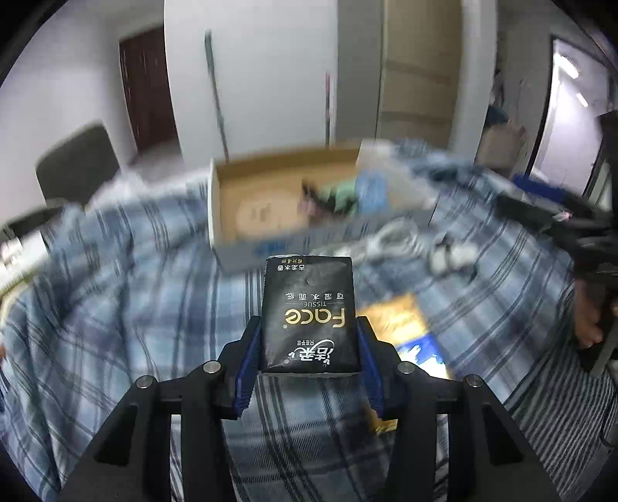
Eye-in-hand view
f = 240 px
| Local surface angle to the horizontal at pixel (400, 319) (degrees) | 8° |
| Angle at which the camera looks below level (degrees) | 43° |
